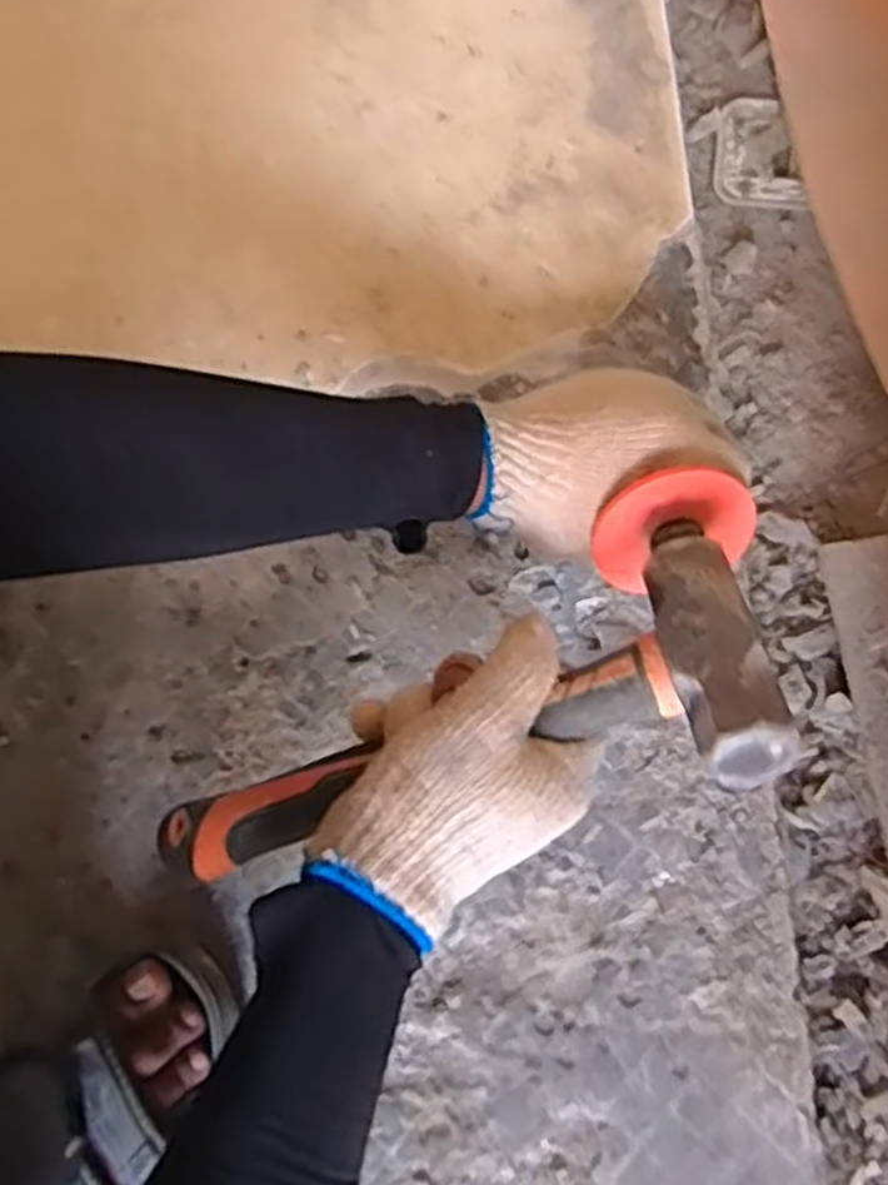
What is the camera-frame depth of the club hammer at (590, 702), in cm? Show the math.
Opposite edges: (168, 867), (724, 552)
Physical size across the line of sight ≈ 27.1 cm
Size in the image = √((724 − 168)² + (867 − 552)²) = 639 px
Focal length ≈ 980 px
Distance from the camera = focal length × physical size ÷ size in the image = 980 × 27.1 ÷ 639 = 41.6 cm
